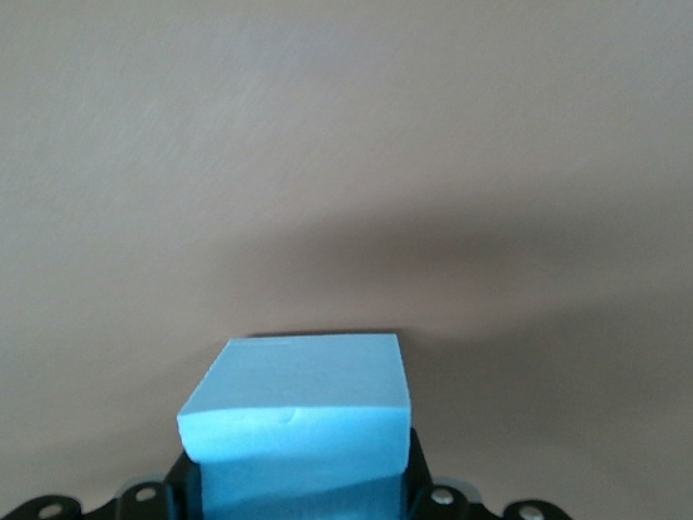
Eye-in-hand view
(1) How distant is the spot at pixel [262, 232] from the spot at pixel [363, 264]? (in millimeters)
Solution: around 40 mm
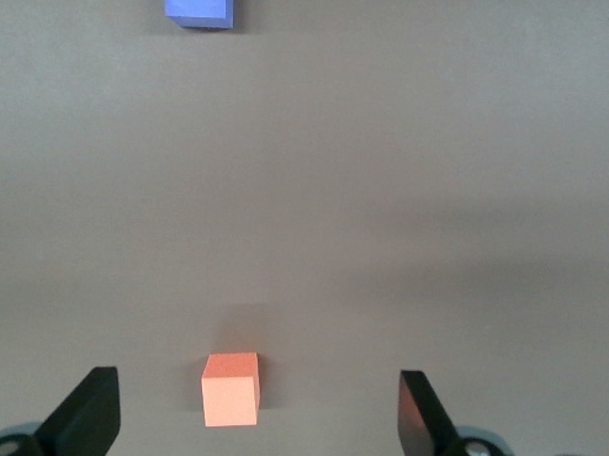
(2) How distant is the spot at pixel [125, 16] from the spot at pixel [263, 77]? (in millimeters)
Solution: around 163 mm
